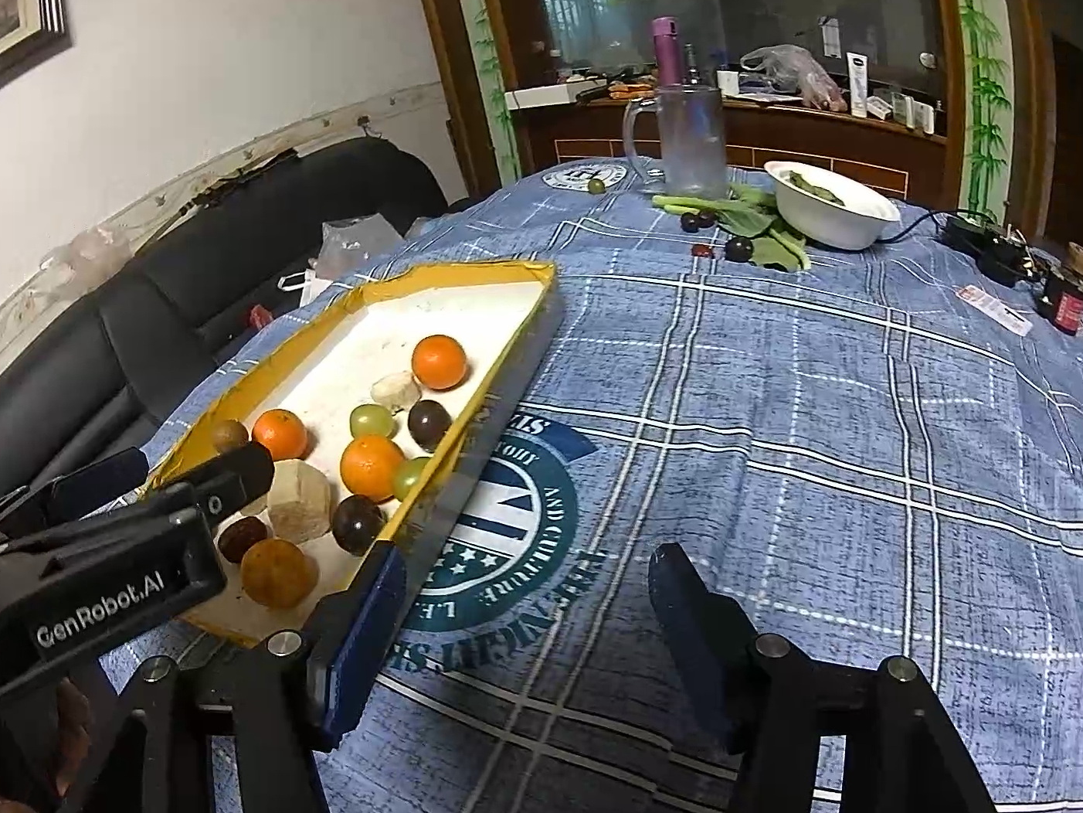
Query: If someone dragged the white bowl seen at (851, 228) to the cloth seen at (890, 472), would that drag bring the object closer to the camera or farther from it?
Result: closer
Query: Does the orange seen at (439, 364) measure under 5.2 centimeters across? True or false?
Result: True
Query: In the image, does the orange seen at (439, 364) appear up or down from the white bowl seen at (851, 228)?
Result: down
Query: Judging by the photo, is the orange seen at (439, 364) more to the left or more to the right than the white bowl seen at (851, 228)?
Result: left
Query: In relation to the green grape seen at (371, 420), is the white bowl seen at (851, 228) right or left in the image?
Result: right
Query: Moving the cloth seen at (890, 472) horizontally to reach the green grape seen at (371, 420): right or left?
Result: left
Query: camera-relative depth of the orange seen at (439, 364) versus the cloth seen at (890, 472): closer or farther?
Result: farther
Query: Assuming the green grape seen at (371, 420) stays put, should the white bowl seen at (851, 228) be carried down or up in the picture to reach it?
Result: down
